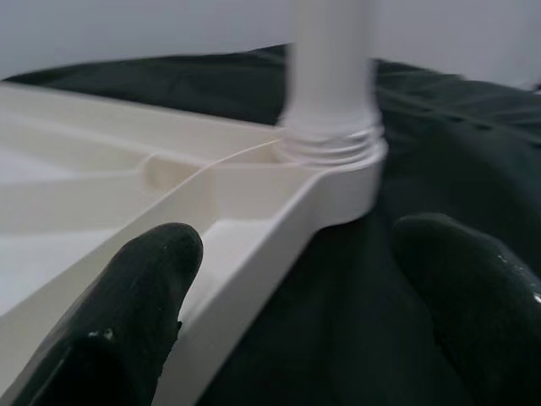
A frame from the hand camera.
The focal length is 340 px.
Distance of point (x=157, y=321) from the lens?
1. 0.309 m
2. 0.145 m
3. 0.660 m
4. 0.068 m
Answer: 4
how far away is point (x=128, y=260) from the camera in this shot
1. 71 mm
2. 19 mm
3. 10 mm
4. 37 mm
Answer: 1
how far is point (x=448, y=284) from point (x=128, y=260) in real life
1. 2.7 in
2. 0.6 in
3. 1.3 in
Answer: 1
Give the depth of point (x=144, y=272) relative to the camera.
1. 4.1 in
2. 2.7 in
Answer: 2
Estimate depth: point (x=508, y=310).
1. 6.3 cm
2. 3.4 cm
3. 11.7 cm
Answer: 1
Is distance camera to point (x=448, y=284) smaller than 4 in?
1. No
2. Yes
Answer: 2
